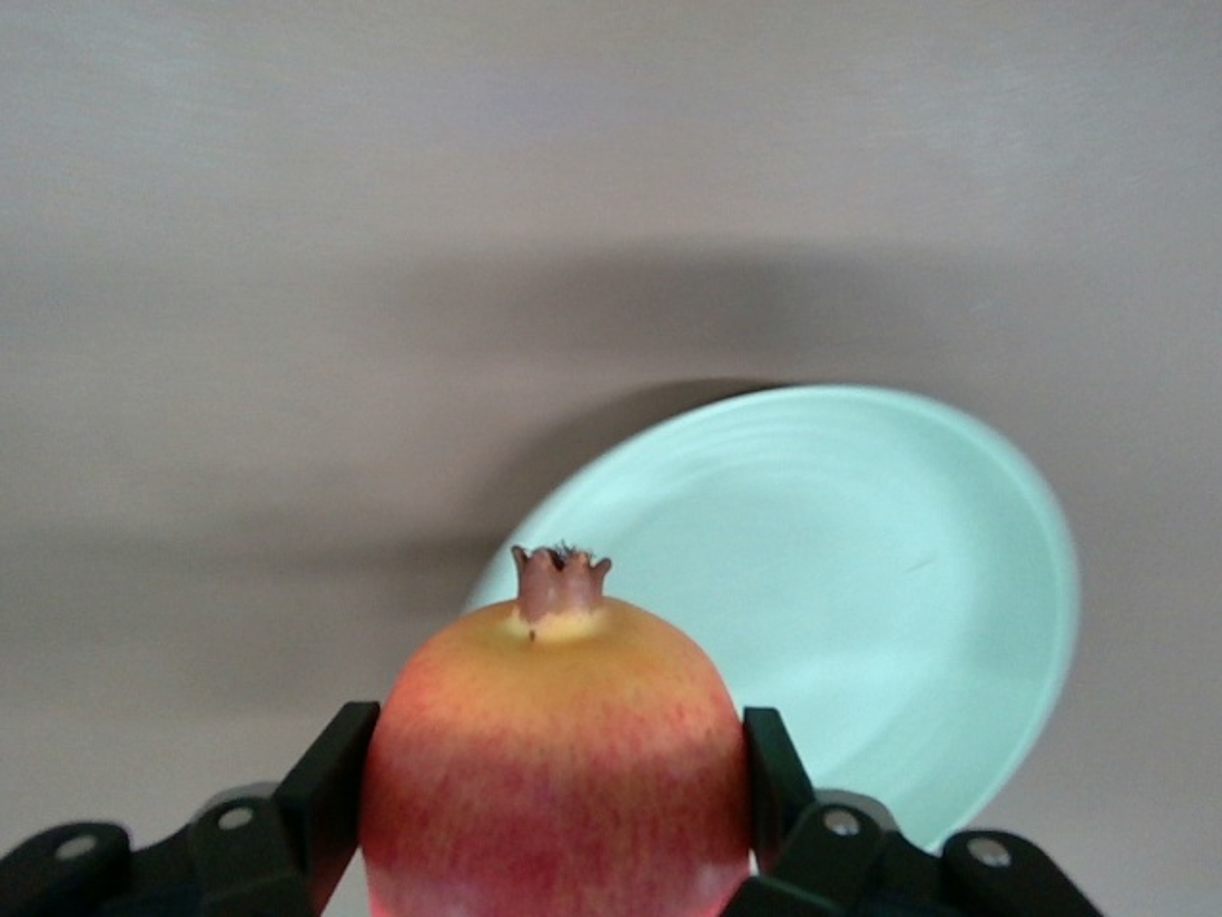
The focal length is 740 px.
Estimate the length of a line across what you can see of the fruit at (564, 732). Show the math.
Physical size ≈ 6.7 cm
Opposite edges: (375, 732), (741, 732)
Apparent size = 741 − 375 = 366 px
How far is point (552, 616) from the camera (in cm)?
13.7
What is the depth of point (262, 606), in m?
0.24
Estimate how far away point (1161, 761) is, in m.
0.34
